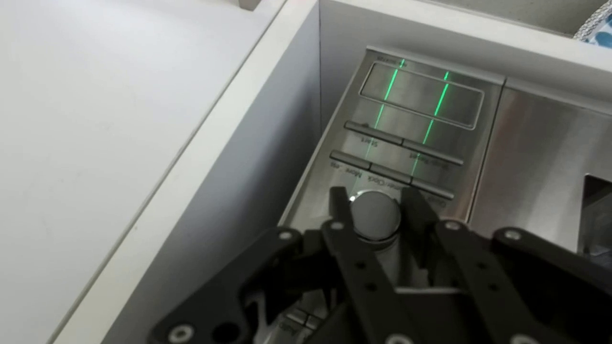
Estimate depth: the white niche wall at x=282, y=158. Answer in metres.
0.290 metres
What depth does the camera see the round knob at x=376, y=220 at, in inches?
6.6 inches
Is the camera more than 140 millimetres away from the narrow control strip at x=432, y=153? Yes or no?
yes
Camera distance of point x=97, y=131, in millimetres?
201 millimetres
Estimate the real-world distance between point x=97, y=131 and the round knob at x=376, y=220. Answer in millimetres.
163 millimetres
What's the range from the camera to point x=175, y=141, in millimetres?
196 millimetres
